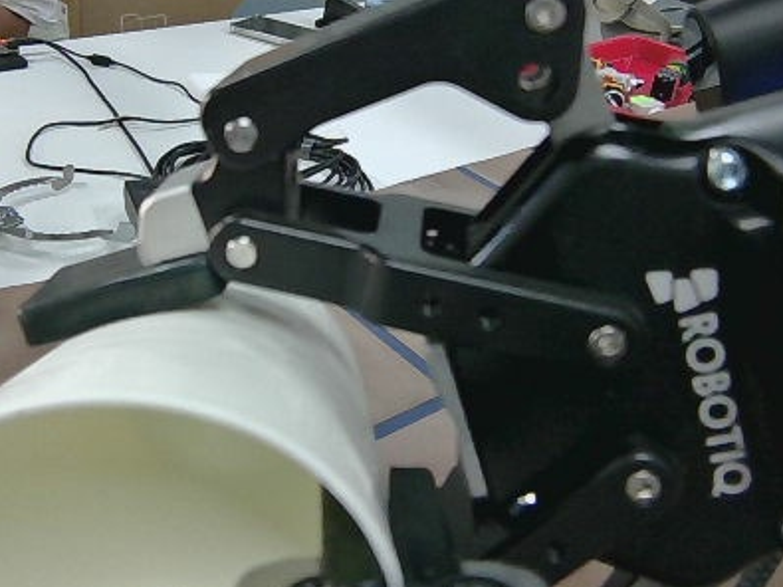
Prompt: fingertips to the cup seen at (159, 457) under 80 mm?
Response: Yes.

